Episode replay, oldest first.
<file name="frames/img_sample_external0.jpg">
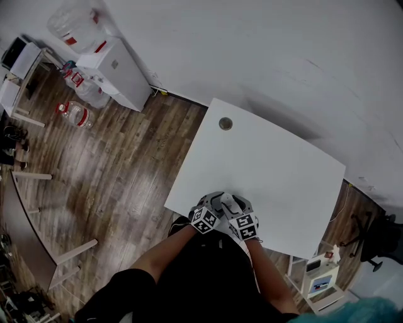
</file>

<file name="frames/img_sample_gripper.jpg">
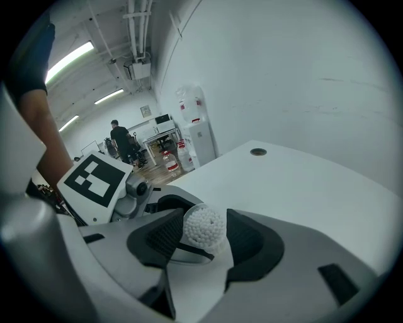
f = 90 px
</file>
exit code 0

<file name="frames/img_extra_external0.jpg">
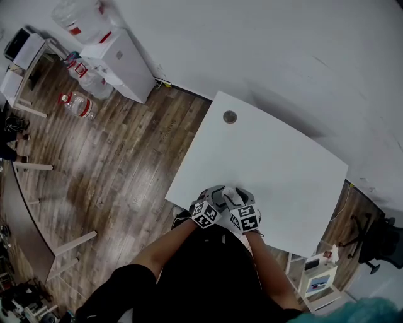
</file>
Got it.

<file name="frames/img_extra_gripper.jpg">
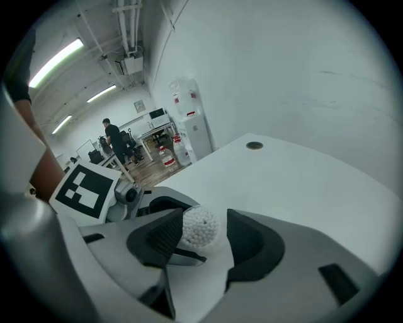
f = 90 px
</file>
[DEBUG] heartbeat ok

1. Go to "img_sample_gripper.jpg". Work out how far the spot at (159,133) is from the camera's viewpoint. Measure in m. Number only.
2.42
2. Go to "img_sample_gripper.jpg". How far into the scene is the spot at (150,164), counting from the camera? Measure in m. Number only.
2.83
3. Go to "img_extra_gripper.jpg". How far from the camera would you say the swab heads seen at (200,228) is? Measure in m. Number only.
0.11
